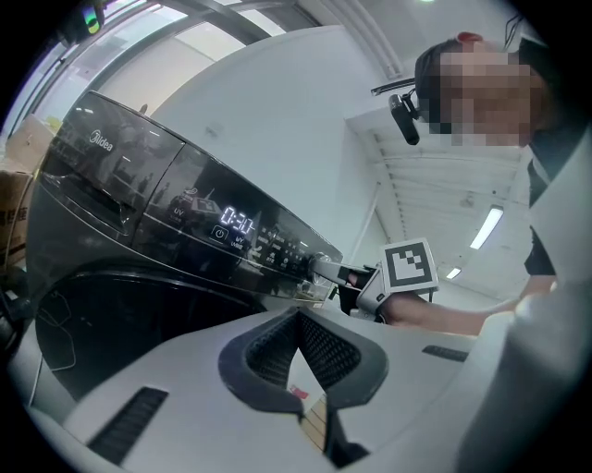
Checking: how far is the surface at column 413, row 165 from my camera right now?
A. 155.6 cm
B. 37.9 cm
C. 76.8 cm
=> A.
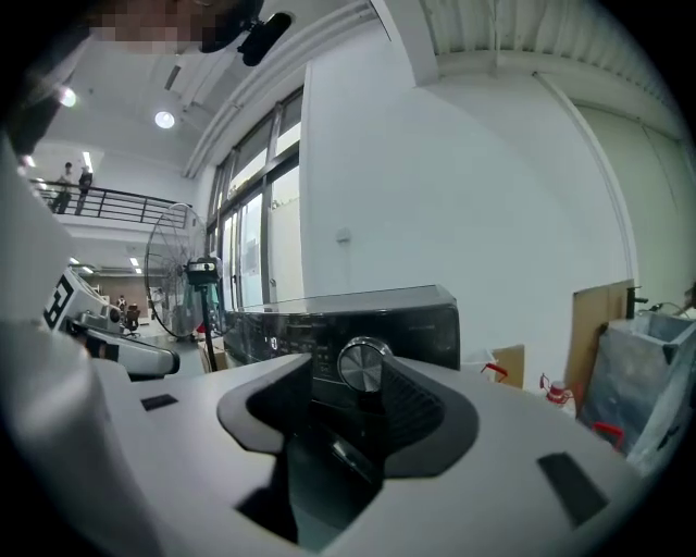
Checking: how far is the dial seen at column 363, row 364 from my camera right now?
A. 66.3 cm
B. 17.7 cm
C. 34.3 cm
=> B.
